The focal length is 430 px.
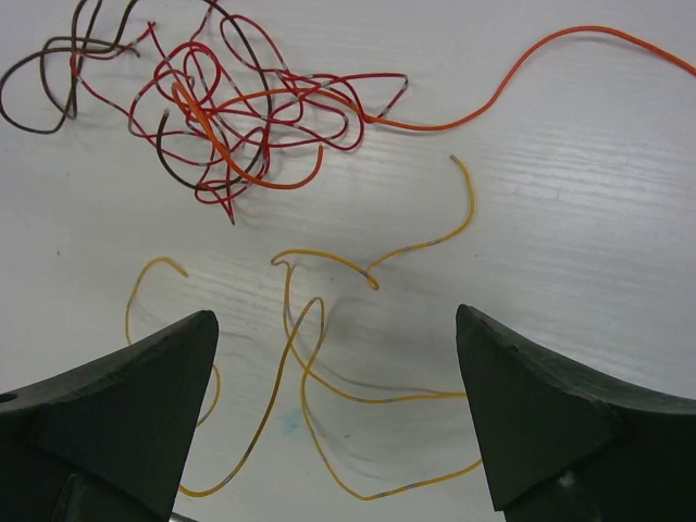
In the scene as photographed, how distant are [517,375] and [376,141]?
0.134m

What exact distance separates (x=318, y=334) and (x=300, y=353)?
0.047ft

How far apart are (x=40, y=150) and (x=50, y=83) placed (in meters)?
0.037

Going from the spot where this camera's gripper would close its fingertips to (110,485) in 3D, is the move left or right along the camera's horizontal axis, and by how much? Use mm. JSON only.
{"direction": "left", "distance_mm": 42}

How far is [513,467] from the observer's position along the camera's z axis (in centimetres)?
9.9

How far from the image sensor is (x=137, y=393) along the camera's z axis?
0.094m

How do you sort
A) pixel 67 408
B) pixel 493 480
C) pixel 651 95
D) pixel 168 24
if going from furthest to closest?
pixel 168 24, pixel 651 95, pixel 493 480, pixel 67 408

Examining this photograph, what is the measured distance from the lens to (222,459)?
23.6cm

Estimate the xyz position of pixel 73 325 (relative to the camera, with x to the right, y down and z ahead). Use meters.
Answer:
(-0.160, 0.036, 0.247)

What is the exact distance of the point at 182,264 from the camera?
227 millimetres

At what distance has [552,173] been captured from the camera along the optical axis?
0.185 m

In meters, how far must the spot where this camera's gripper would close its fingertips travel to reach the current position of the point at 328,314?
0.065

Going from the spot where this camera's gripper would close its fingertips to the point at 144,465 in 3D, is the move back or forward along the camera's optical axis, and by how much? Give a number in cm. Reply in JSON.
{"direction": "back", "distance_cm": 5.2}

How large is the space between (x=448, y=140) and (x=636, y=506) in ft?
0.523

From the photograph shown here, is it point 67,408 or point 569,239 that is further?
point 569,239

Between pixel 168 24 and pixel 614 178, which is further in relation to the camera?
pixel 168 24

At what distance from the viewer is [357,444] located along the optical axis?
21.8cm

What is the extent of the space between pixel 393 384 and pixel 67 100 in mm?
229

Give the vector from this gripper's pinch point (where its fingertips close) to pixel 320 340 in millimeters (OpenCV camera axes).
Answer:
(-10, 19, 67)

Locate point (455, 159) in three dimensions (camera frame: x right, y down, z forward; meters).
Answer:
(0.047, -0.047, 0.192)

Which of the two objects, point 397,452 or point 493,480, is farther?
point 397,452

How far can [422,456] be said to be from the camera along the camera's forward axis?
211 millimetres

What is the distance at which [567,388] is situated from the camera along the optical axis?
0.078m

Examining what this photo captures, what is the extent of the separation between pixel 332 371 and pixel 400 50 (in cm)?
15.5

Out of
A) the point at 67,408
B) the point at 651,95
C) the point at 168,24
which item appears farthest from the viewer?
the point at 168,24

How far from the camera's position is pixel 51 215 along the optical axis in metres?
0.241

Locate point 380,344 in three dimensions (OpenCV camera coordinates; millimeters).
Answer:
(15, 39, 210)
